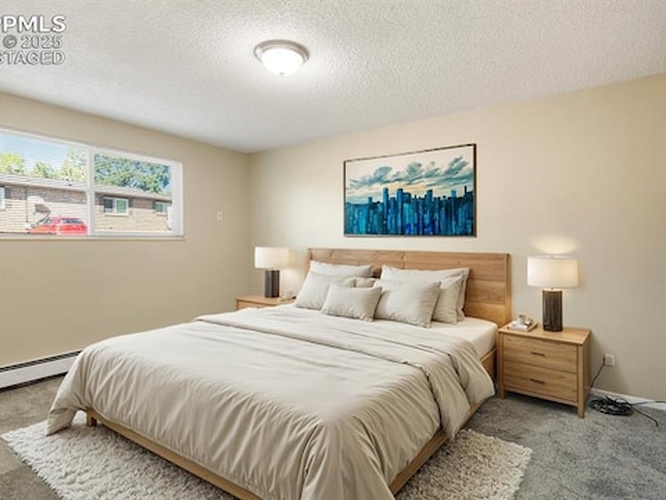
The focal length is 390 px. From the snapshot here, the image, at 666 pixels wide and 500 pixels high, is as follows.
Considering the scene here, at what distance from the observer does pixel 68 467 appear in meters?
2.07

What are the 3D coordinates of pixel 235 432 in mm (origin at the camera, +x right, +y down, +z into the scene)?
(-421, 787, 1677)

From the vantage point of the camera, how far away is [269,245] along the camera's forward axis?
512cm

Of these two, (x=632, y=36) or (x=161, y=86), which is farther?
(x=161, y=86)

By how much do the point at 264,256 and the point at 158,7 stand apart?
2.84 m

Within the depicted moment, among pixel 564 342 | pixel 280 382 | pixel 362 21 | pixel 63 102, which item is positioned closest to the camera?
pixel 280 382

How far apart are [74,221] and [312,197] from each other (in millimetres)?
2446

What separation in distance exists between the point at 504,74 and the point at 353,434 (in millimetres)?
2610

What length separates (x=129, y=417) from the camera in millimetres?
2114

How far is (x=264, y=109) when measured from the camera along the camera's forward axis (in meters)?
3.53

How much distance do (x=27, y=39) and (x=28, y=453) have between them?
2437mm

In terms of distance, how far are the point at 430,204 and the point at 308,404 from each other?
265 cm

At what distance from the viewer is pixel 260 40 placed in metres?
2.34

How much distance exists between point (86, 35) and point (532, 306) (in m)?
3.71

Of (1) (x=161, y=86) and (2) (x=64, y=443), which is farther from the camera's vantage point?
(1) (x=161, y=86)

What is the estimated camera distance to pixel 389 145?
4046 mm

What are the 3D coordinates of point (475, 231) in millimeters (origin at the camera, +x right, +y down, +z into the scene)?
(1307, -172, 3548)

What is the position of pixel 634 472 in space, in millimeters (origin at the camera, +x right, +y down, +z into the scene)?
(1585, 1168, 2023)

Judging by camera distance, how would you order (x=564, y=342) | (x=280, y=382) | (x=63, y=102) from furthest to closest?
(x=63, y=102), (x=564, y=342), (x=280, y=382)

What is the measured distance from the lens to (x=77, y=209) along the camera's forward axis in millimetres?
3754

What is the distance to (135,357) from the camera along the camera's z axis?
7.26ft

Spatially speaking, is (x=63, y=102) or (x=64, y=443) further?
(x=63, y=102)

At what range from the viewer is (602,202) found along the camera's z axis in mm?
2954
